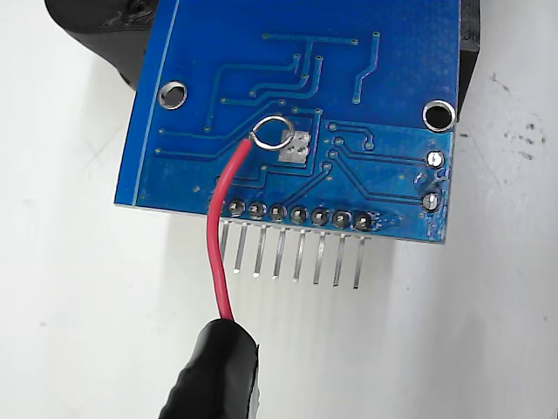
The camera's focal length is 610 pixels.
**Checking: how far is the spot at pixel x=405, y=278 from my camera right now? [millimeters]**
220 mm

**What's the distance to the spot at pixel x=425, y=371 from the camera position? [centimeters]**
21.2 cm

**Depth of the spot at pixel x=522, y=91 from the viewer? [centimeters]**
22.4 cm

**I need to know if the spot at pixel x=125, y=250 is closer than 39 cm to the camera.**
yes

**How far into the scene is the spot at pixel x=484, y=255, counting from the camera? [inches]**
8.5 in

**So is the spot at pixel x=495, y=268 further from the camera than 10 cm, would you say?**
yes

